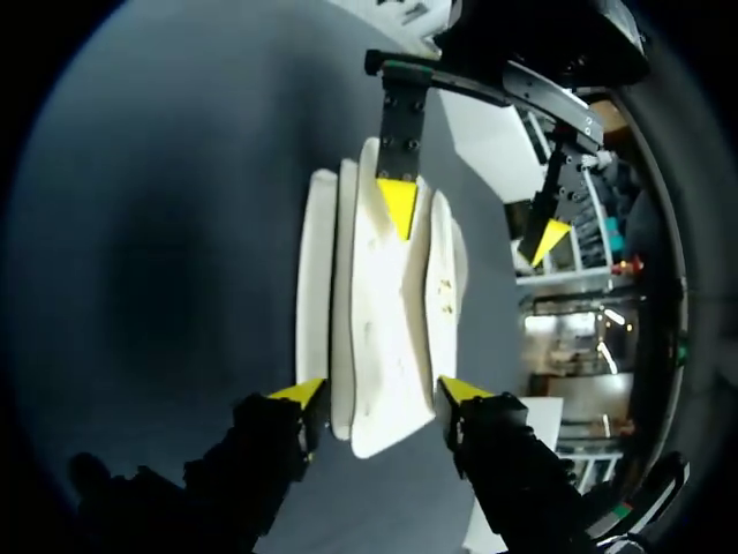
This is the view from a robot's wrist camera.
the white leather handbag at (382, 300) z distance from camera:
5in.
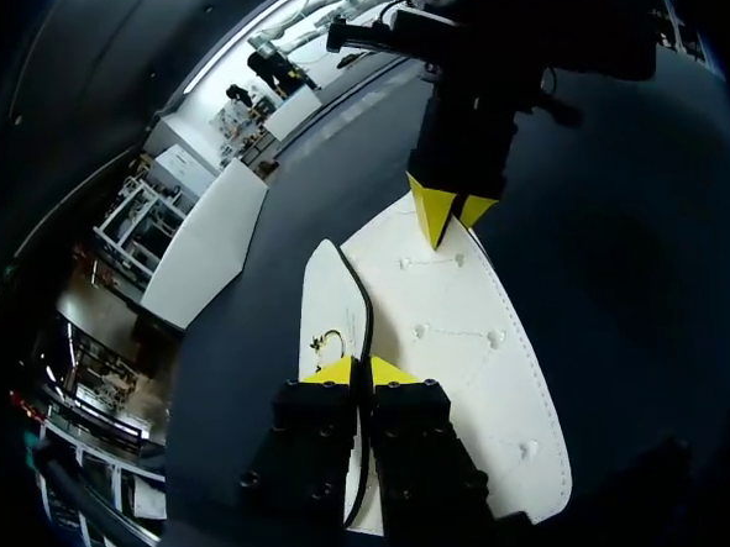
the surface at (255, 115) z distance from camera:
158in.
